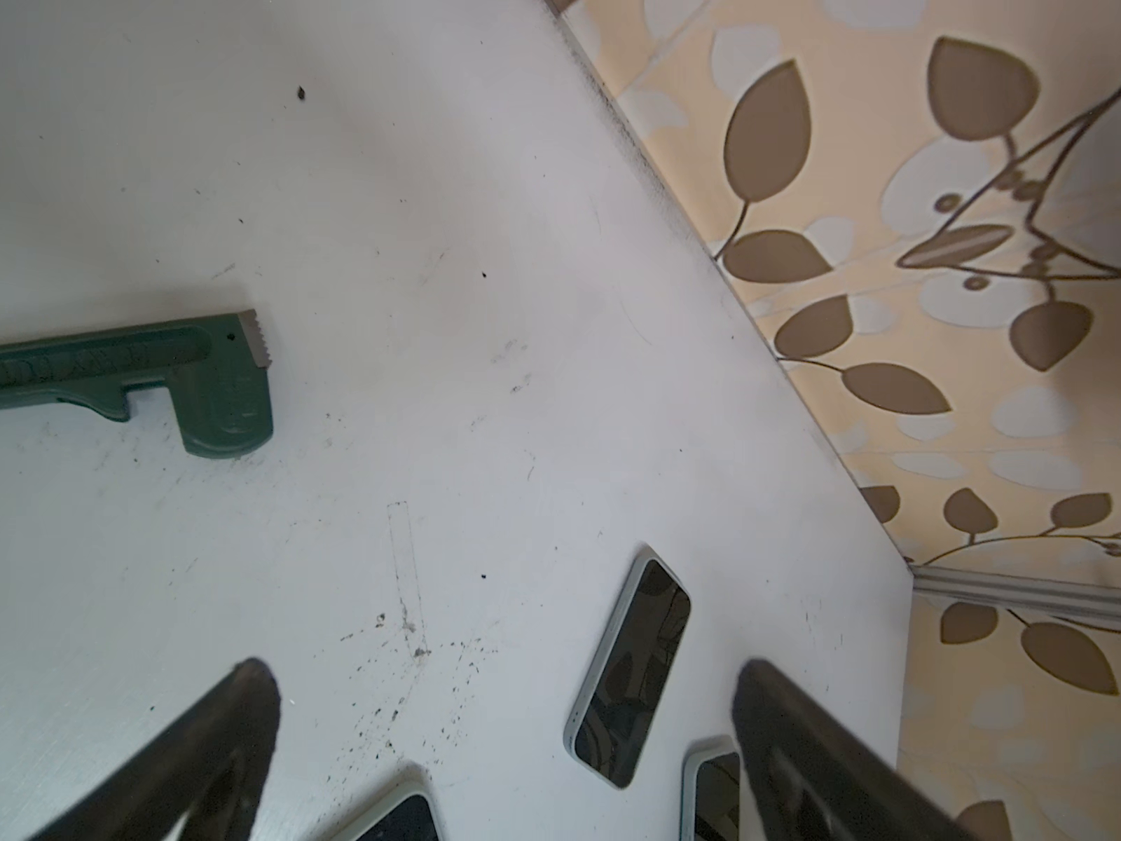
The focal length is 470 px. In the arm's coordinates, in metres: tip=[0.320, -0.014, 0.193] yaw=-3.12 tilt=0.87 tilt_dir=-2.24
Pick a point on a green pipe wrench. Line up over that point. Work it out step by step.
Green pipe wrench: at (203, 357)
Spot straight below the gripper: (284, 582)
Error right in the image ~ -0.045 m
Error up in the image ~ 0.097 m
Image right, in the arm's axes = (cos(yaw), sin(yaw)) = (cos(-3.12), sin(-3.12)) = (-1.000, -0.022)
Image up, in the arm's axes = (-sin(yaw), cos(yaw)) = (0.022, -1.000)
Move = error right * image right + error up * image up = -0.045 * (-1.000, -0.022) + 0.097 * (0.022, -1.000) = (0.047, -0.096) m
Target = tip + move = (0.320, -0.014) + (0.047, -0.096) = (0.367, -0.110) m
Length of the move = sqrt(0.047**2 + (-0.096)**2) = 0.107 m
Lined up to begin with (within 0.02 m)? 0.107 >= 0.02, so no
